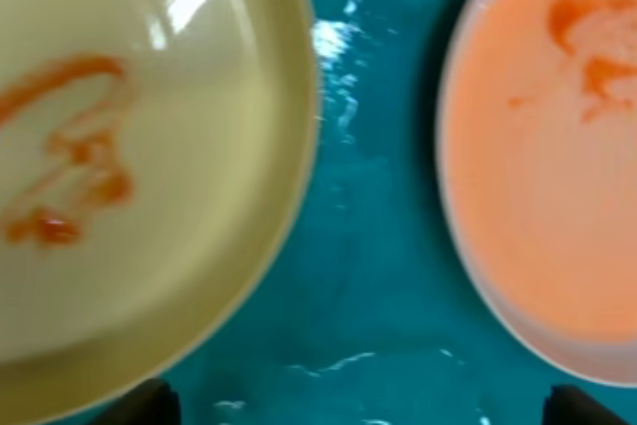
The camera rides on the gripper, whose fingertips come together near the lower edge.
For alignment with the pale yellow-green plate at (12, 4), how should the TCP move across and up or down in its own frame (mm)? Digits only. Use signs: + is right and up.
-95, 48
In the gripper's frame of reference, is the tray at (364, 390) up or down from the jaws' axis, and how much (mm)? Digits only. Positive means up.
-85
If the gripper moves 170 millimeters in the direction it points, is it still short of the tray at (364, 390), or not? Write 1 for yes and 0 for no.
0
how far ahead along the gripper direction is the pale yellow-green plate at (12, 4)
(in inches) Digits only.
3.9
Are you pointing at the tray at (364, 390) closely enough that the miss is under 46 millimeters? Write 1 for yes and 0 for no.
0
